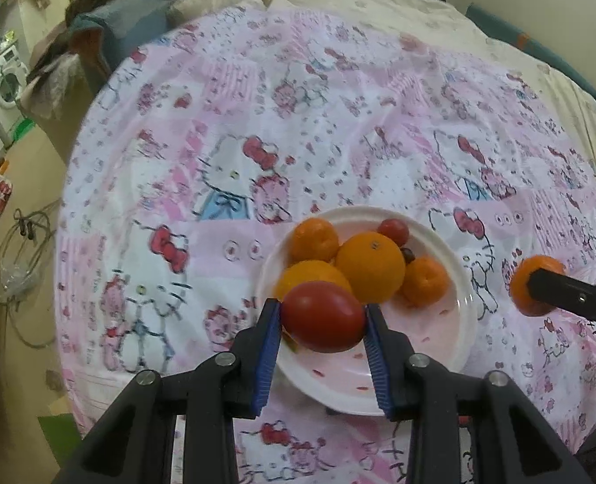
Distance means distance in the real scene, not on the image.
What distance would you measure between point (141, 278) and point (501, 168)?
48.7cm

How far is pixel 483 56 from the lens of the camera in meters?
0.616

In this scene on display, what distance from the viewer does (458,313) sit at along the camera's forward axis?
216 millimetres

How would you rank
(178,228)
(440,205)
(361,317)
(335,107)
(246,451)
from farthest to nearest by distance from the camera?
(335,107)
(440,205)
(178,228)
(246,451)
(361,317)

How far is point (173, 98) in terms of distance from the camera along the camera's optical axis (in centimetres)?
33.1

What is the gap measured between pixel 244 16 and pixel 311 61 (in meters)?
0.277

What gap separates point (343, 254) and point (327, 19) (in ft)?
2.164

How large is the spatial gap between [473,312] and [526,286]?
98 millimetres

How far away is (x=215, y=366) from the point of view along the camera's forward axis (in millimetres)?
77

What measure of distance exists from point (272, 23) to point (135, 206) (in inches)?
20.52

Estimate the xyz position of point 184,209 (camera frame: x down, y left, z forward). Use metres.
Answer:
(-0.033, 0.115, 0.257)

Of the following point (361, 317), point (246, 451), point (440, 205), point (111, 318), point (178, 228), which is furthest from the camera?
point (440, 205)

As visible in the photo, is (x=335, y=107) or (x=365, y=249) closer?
(x=365, y=249)

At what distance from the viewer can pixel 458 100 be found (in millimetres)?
376

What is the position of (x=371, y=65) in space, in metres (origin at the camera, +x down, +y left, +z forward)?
(-0.333, -0.132, 0.419)

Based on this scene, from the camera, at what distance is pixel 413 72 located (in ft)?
1.420

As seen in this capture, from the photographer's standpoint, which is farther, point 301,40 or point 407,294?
point 301,40

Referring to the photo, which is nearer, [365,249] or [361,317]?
[361,317]

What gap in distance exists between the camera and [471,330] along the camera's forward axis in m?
0.197

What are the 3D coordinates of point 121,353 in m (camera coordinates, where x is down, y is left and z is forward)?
(0.093, 0.150, 0.178)

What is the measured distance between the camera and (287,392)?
0.193 m

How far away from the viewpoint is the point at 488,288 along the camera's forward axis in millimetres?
244

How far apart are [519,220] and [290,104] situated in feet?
1.215
